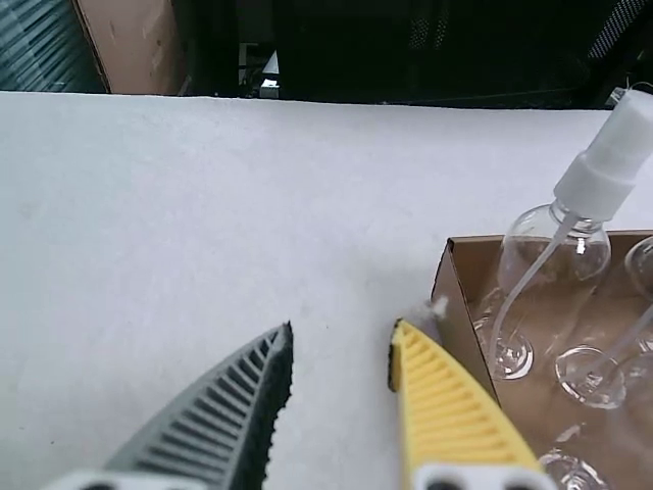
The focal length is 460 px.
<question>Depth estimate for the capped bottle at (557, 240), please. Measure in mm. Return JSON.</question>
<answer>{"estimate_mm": 185}</answer>
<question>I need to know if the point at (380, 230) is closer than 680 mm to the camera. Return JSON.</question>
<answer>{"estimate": true}</answer>
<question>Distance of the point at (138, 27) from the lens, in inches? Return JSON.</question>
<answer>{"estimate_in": 43.5}</answer>
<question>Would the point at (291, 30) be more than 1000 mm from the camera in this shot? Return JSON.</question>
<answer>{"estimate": false}</answer>
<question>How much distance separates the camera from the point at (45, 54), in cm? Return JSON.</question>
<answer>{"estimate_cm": 102.5}</answer>
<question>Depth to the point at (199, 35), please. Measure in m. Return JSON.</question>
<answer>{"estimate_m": 1.336}</answer>
